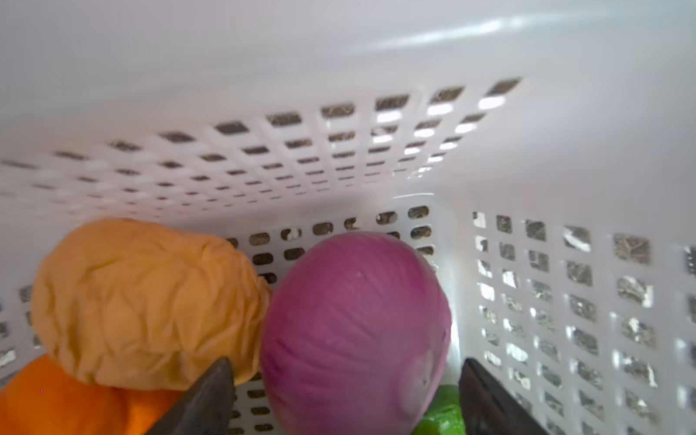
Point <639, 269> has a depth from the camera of 7.1 centimeters.
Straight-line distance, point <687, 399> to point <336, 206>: 11.8 centimeters.
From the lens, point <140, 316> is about 9.0 centimeters away.
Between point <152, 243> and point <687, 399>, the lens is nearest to point <687, 399>.
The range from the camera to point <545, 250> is 9.7 centimeters.
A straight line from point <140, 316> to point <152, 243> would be 2.1 centimeters long.
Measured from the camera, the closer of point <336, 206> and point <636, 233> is point <636, 233>.
